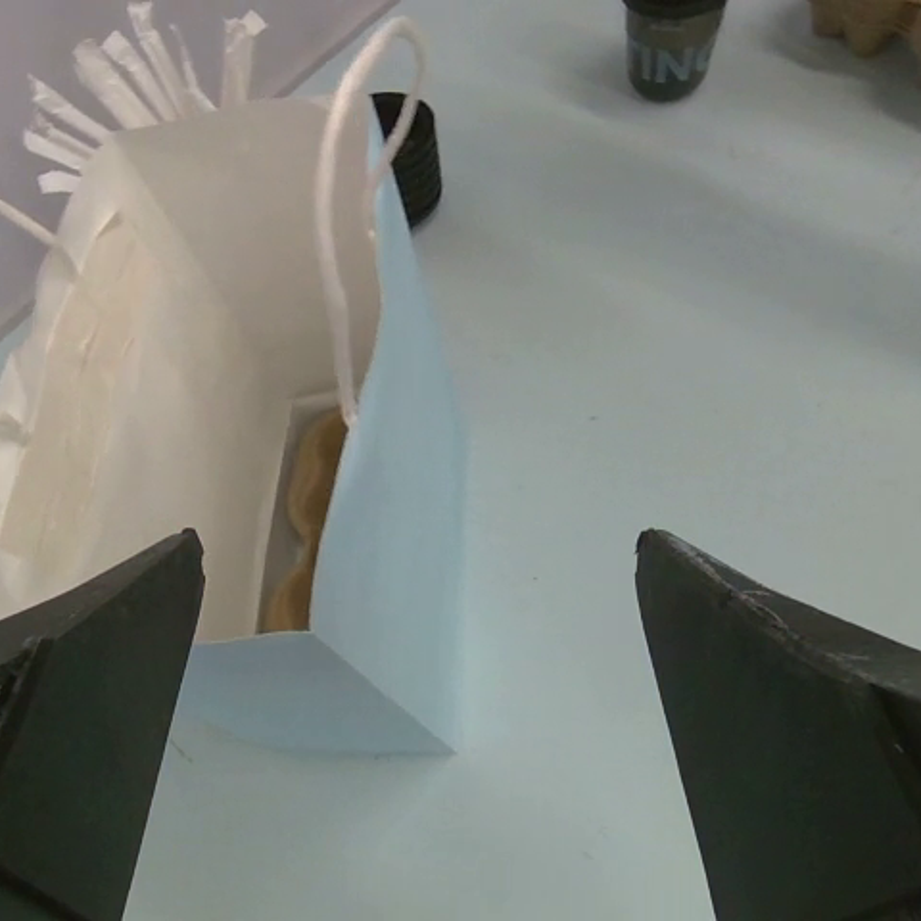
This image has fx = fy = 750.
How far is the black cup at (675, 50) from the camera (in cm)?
58.9
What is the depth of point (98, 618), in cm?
10.3
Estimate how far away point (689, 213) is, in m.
0.578
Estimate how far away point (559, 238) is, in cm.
58.7
